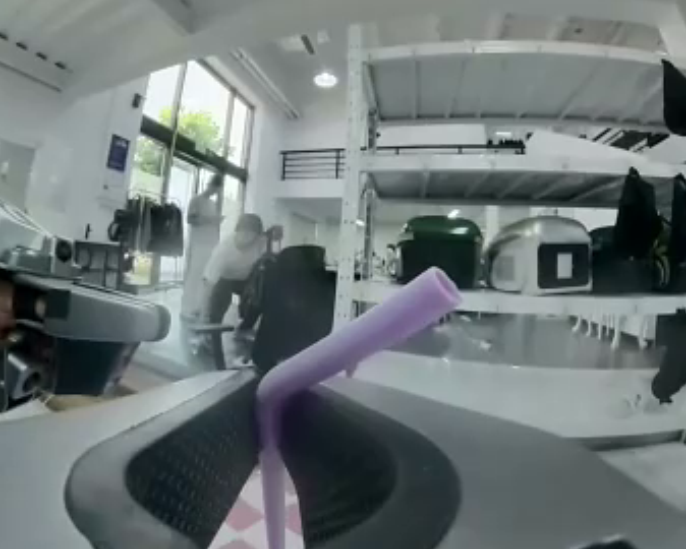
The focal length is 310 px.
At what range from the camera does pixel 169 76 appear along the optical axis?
356.7 centimetres

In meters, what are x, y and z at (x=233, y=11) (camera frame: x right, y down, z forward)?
(-0.713, -1.836, 1.569)

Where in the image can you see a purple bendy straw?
(334, 350)

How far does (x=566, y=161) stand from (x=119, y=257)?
4091 mm

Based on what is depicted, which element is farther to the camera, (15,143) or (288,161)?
(288,161)

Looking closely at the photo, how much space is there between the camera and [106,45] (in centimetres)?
176.3

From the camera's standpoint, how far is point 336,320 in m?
1.019

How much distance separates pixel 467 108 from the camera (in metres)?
1.356

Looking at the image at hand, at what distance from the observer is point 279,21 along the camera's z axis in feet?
5.146

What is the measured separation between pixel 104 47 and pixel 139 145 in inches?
69.96

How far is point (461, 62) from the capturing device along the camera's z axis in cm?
95.6

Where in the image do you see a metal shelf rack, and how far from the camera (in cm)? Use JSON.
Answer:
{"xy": [550, 186], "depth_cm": 117.5}

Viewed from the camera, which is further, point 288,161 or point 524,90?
point 288,161

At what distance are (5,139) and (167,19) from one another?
5.785 ft

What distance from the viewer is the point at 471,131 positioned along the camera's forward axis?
19.435 ft

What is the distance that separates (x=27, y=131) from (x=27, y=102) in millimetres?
299

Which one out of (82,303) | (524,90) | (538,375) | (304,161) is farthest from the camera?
(304,161)

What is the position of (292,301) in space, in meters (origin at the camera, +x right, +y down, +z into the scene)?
(-0.264, 0.149, 1.625)

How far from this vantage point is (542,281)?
96.1 cm
